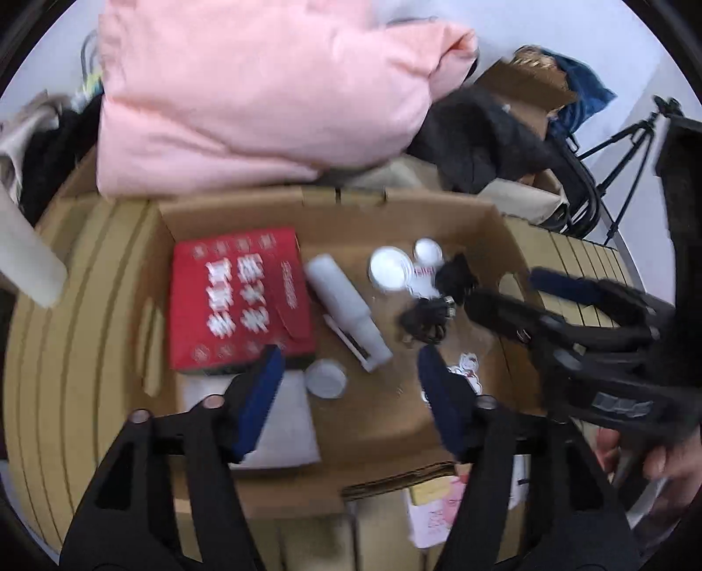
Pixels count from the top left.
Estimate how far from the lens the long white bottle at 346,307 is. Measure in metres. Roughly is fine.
0.20
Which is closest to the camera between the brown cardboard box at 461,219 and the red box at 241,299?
red box
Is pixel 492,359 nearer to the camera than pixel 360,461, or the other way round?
pixel 360,461
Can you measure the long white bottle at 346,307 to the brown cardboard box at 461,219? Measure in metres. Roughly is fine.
0.15
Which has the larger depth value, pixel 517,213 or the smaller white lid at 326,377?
pixel 517,213
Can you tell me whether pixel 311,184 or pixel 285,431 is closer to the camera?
pixel 285,431
